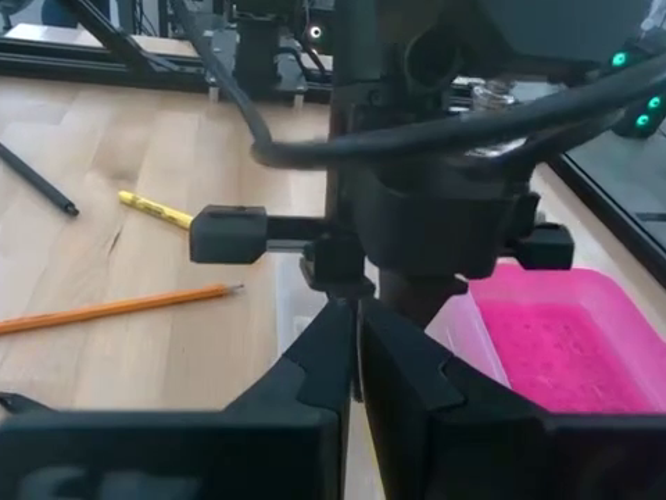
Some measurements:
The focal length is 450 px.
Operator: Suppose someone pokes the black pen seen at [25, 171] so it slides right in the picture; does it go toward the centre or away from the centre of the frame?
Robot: Toward the centre.
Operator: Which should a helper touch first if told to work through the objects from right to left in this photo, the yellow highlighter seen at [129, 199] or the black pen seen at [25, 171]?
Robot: The yellow highlighter.
